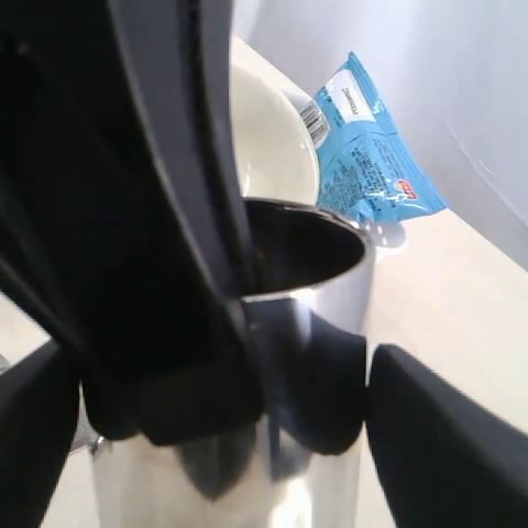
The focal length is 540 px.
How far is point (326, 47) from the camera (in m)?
0.845
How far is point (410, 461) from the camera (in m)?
0.097
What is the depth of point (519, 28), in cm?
67.1
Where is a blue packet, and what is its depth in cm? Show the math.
Position in the image: (373, 182)
Endpoints: (320, 176), (396, 131)
Size in the image = √((396 - 320)² + (176 - 131)²) = 88 px
True size ≈ 4.9 cm
Distance = focal length · true size / size in the image = 540 · 4.9 / 88 = 30.1 cm
